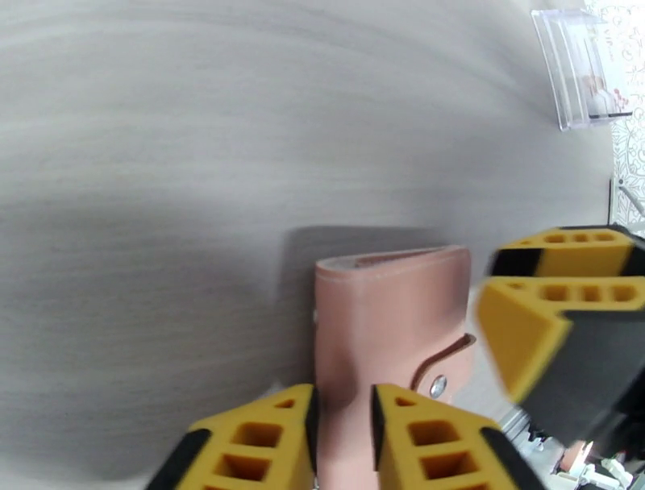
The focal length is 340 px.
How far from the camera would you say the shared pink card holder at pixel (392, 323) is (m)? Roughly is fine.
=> 0.10 metres.
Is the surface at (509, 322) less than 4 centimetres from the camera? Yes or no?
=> No.
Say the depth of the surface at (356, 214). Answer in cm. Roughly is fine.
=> 11 centimetres.
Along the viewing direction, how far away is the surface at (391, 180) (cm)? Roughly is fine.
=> 12 centimetres.
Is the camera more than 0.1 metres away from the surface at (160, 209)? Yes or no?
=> No.
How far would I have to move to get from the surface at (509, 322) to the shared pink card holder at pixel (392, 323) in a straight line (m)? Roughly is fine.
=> 0.04 metres.
